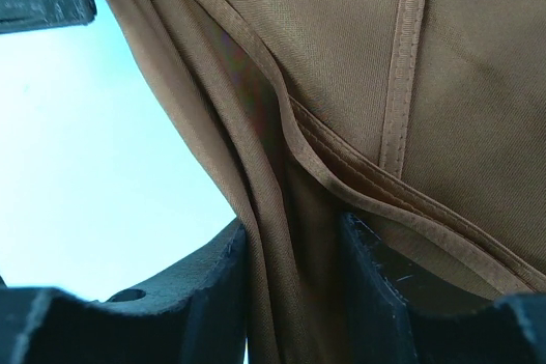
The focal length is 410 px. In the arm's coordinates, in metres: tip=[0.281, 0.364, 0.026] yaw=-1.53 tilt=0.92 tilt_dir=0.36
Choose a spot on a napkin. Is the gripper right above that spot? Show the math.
Napkin: pixel (503, 77)
Where the gripper would land: (297, 214)
Error right in the image ≈ 0.069 m
Error up in the image ≈ 0.047 m
Image right, in the arm's axes = (cos(yaw), sin(yaw)) = (cos(-1.53), sin(-1.53)) = (0.041, -0.999)
Image up, in the arm's axes = (-sin(yaw), cos(yaw)) = (0.999, 0.041)
Move = error right × image right + error up × image up = 0.069 × (0.041, -0.999) + 0.047 × (0.999, 0.041) = (0.050, -0.067) m
Target = tip + move = (0.281, 0.364) + (0.050, -0.067) = (0.331, 0.297) m
Distance to move = √(0.050² + (-0.067)²) = 0.084 m
Lined up (within 0.02 m)? 0.084 ≥ 0.02, so no
